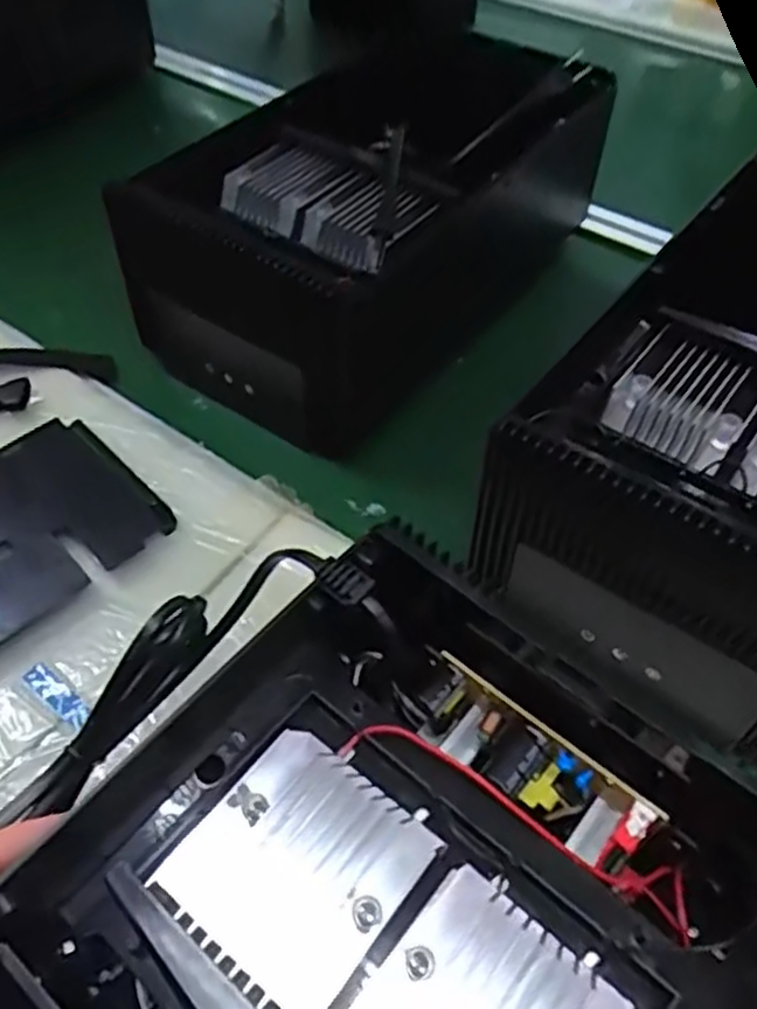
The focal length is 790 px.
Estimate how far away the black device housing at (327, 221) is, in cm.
58.0
